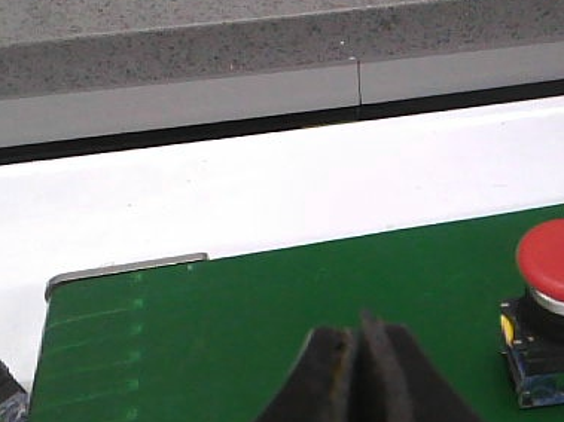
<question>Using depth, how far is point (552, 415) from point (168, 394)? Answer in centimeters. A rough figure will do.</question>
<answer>16 cm or so.</answer>
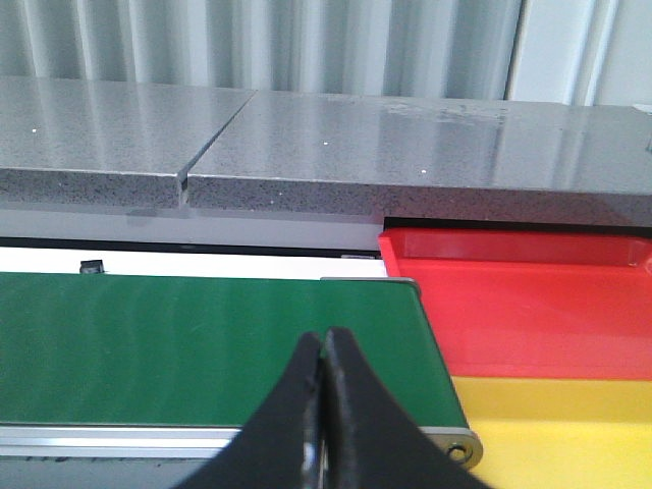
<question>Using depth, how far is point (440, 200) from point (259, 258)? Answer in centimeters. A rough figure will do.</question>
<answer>21 cm or so.</answer>
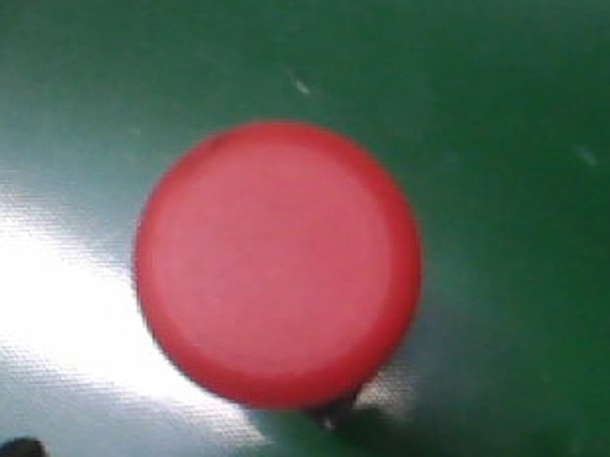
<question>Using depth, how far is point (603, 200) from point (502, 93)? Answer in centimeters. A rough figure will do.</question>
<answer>3 cm or so.</answer>
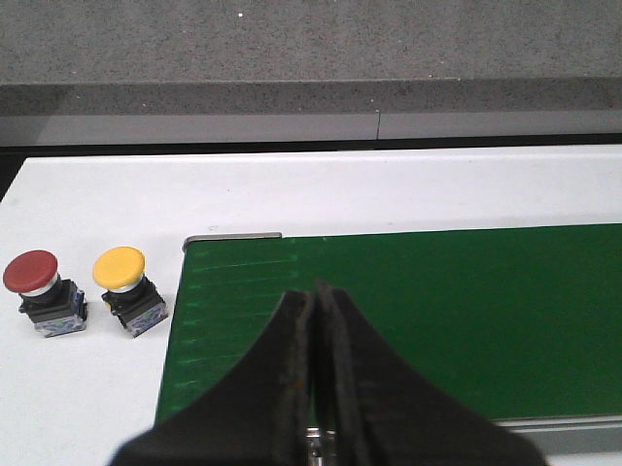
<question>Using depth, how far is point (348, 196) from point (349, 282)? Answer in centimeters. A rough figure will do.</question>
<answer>17 cm or so.</answer>
